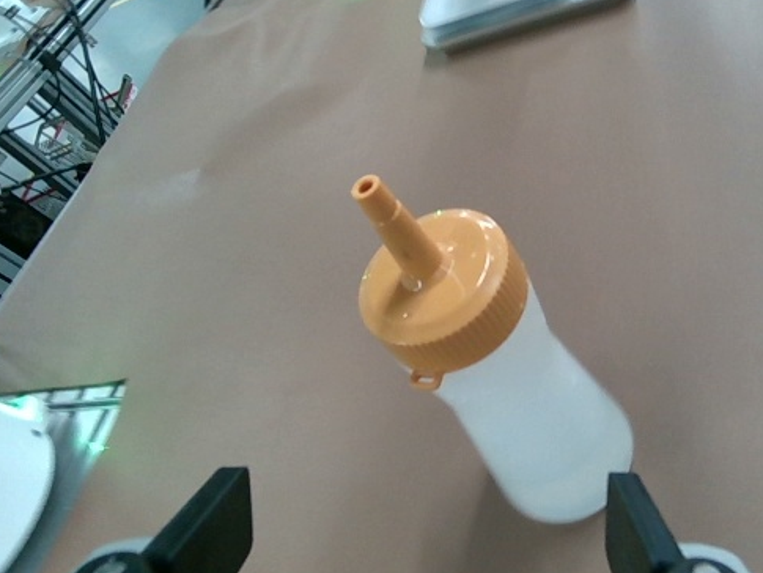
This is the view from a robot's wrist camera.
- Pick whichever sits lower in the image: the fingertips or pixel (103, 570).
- pixel (103, 570)
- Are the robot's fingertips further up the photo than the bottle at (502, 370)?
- no
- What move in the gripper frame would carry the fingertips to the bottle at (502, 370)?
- 2.0 centimeters to the right, 2.1 centimeters up and 3.4 centimeters forward
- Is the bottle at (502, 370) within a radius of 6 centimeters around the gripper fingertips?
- yes
